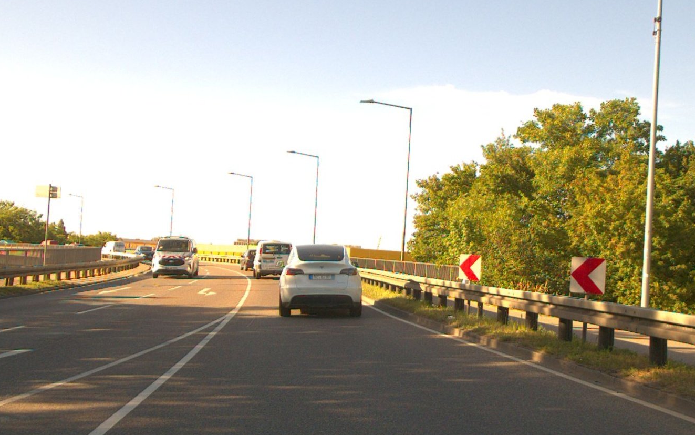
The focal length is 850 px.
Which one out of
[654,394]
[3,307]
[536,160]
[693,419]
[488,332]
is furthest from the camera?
[536,160]

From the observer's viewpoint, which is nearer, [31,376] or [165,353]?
[31,376]

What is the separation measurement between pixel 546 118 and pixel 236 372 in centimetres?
3507

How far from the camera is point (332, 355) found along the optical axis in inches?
493

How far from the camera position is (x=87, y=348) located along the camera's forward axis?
1318 centimetres

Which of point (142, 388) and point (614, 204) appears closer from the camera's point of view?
point (142, 388)

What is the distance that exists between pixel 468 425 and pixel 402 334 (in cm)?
811

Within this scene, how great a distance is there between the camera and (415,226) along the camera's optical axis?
138 ft

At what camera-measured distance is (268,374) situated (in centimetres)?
1056

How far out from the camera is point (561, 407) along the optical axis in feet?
27.6

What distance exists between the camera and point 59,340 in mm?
14481

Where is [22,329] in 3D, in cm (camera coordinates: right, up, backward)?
(-626, -205, -1628)

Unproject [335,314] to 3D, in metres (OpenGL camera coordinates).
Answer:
(-0.28, -2.20, -20.02)

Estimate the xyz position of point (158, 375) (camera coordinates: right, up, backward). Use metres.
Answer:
(-2.32, -1.85, -10.40)

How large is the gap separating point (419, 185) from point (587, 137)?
8609 millimetres

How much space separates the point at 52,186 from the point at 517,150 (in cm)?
2381

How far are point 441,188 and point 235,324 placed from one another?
26.8m

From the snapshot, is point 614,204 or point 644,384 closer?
point 644,384

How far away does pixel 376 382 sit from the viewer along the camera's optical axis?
32.6 feet

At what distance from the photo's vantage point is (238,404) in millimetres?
8504

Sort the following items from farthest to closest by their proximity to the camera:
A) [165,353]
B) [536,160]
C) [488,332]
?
[536,160], [488,332], [165,353]

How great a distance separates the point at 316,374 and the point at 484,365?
241 centimetres

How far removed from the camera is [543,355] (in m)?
12.0
